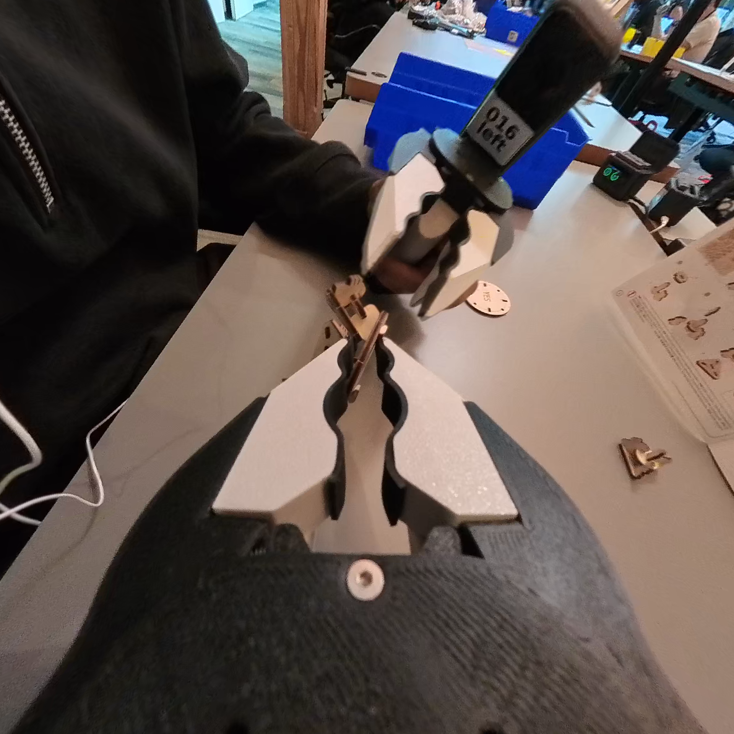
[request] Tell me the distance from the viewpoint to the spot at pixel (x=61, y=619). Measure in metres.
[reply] around 0.142 metres
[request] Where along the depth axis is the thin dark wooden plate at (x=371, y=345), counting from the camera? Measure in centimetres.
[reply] around 12.7 centimetres
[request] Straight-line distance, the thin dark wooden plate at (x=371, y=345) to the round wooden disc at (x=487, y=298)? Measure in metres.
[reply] around 0.251 metres
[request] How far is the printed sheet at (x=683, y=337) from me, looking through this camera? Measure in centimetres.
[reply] around 29.4 centimetres
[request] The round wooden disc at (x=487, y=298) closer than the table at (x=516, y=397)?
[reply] no
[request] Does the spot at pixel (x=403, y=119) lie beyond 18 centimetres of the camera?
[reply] yes
